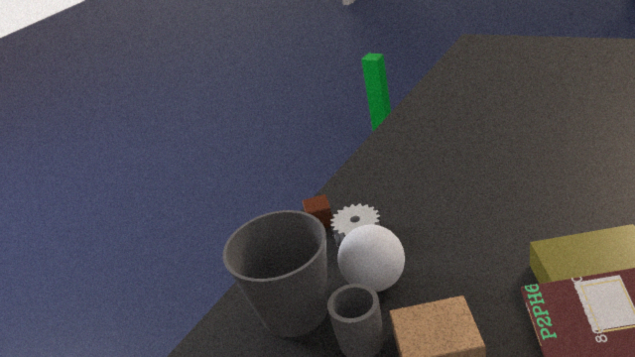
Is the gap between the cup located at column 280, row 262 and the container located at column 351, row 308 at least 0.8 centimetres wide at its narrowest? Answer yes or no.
Yes
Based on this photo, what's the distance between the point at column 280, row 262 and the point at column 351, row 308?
9.2 centimetres
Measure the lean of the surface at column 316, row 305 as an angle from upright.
9 deg
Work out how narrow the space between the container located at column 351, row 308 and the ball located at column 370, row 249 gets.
1.9 centimetres
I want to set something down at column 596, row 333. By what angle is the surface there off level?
22 deg
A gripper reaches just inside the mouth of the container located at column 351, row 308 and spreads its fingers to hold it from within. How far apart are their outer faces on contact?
3.4 centimetres
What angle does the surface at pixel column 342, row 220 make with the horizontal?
0 deg
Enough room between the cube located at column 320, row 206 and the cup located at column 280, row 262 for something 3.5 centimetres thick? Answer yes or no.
Yes
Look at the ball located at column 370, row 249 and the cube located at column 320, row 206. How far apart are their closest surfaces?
7.0 centimetres
